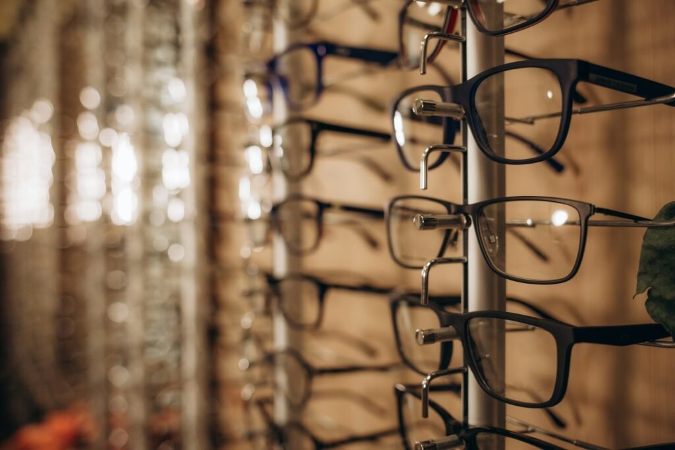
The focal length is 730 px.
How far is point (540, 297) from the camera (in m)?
0.406
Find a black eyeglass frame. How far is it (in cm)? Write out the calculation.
Location: (480, 205)
Edges: (387, 227), (674, 224)
Apparent span = √((674 − 387)² + (227 − 224)²) = 287 px
Physical span ≈ 12.4 cm
Depth = focal length × physical span / apparent span = 730 × 12.4 / 287 = 31.5 cm
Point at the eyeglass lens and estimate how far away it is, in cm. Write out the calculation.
Location: (529, 233)
Edges: (478, 228), (578, 246)
Apparent span = √((578 − 478)² + (246 − 228)²) = 102 px
Physical span ≈ 4.7 cm
Depth = focal length × physical span / apparent span = 730 × 4.7 / 102 = 33.6 cm
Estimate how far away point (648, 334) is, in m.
0.310
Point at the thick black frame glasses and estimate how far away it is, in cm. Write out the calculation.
Location: (523, 322)
Edges: (417, 341), (668, 335)
Apparent span = √((668 − 417)² + (341 − 335)²) = 251 px
Physical span ≈ 11.3 cm
Depth = focal length × physical span / apparent span = 730 × 11.3 / 251 = 32.9 cm
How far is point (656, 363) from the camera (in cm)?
35.6
